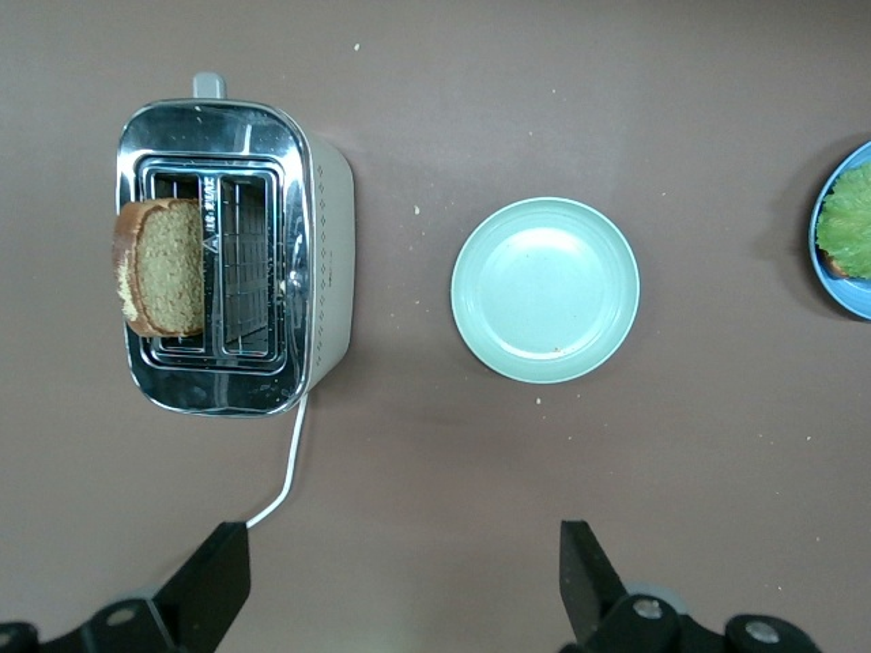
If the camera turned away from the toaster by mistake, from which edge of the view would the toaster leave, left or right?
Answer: left
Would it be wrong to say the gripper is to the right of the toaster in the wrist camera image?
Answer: no
